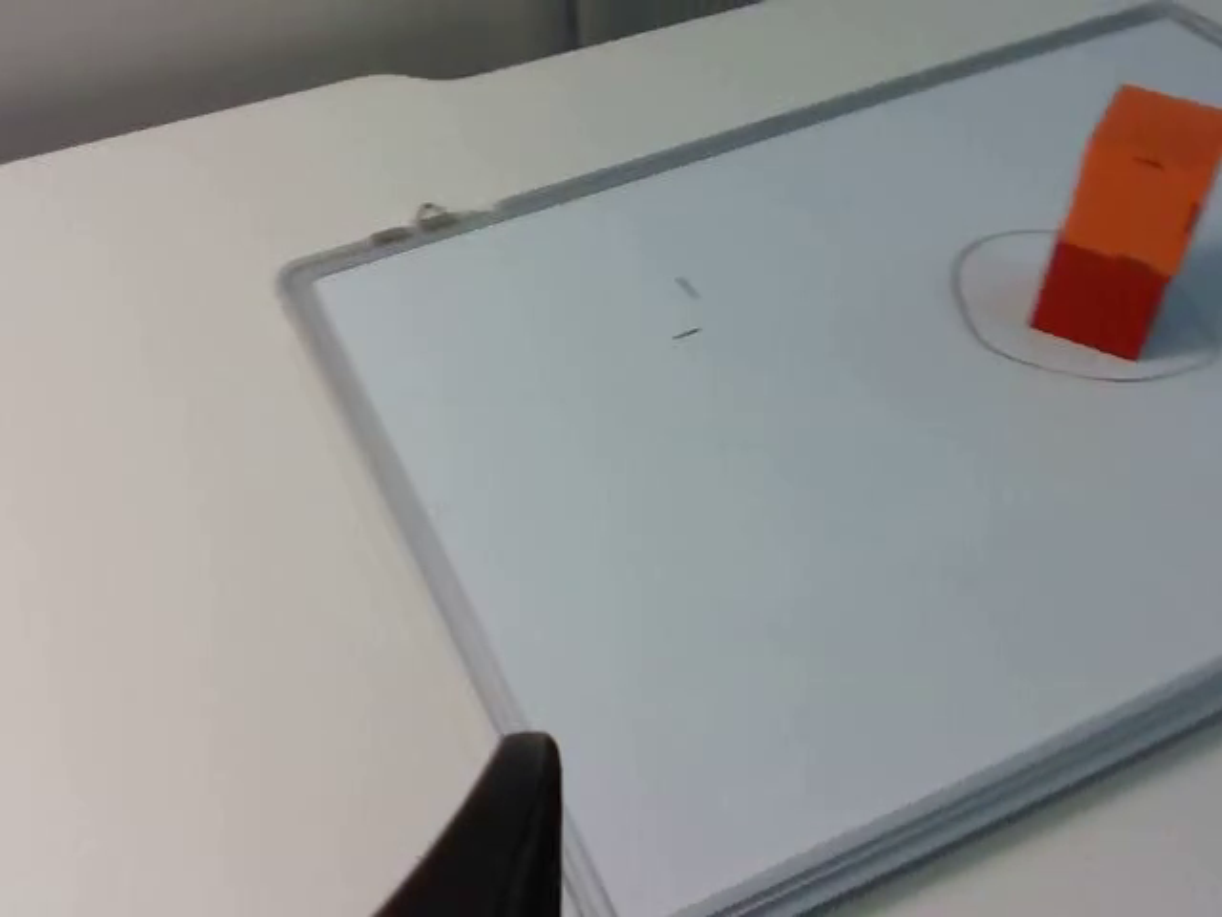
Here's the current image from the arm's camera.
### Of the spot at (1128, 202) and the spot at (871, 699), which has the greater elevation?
The spot at (1128, 202) is higher.

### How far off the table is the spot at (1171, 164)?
It's 4.3 in up.

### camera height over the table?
The camera is at 15.0 in.

